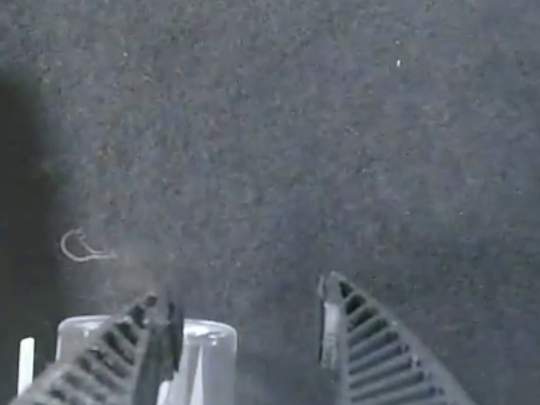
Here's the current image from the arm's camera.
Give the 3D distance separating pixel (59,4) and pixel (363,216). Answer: Just about 4.5 in.
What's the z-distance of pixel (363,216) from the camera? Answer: Roughly 6.7 in.
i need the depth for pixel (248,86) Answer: 7.1 in from the camera.
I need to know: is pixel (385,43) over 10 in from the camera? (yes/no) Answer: no
